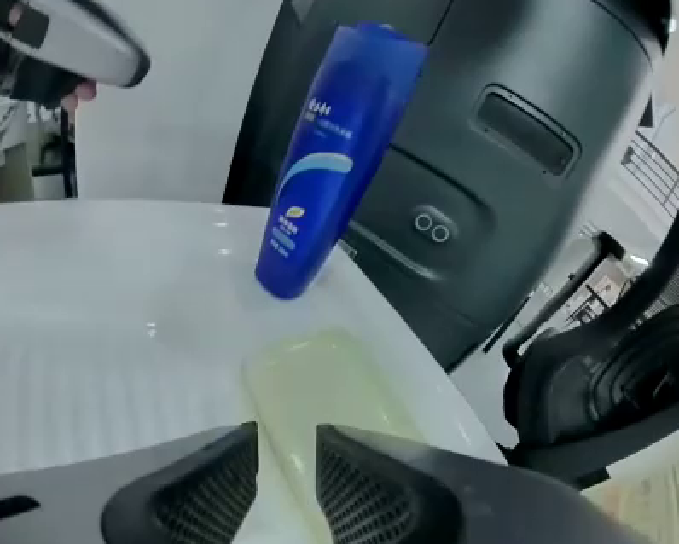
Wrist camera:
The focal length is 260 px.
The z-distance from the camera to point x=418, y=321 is 380mm.
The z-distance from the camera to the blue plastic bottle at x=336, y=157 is 141mm.
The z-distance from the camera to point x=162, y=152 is 326mm.
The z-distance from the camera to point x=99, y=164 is 268mm.
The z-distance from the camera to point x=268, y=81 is 414mm.
